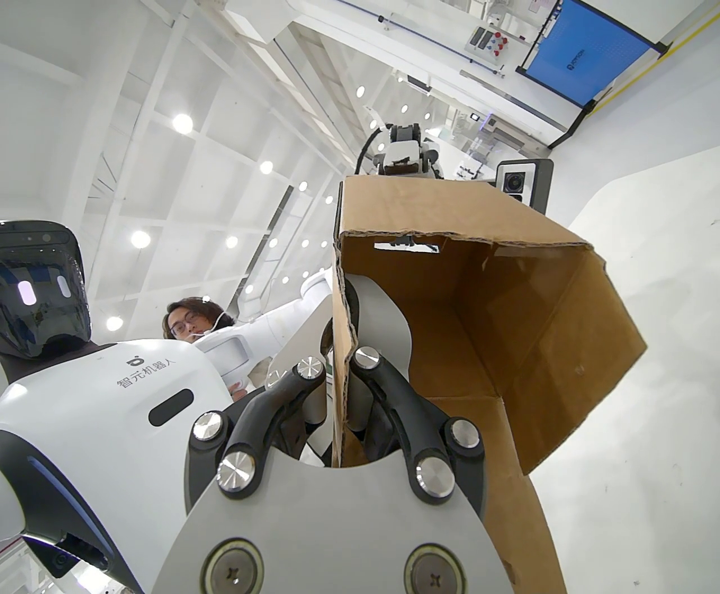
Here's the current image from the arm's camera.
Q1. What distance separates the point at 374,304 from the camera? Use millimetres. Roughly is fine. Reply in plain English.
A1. The distance between the lens and the point at 374,304 is 120 millimeters.

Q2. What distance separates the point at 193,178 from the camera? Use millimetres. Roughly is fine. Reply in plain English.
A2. The distance between the lens and the point at 193,178 is 3242 millimeters.

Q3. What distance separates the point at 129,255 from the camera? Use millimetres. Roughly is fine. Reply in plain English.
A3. The distance between the lens and the point at 129,255 is 3089 millimeters.

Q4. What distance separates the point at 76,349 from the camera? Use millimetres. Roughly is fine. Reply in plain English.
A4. The distance between the lens and the point at 76,349 is 403 millimeters.

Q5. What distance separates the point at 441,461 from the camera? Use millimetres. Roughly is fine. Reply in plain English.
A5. The distance between the lens and the point at 441,461 is 60 millimeters.

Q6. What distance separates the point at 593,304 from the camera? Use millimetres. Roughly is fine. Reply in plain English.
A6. The distance between the lens and the point at 593,304 is 104 millimeters.

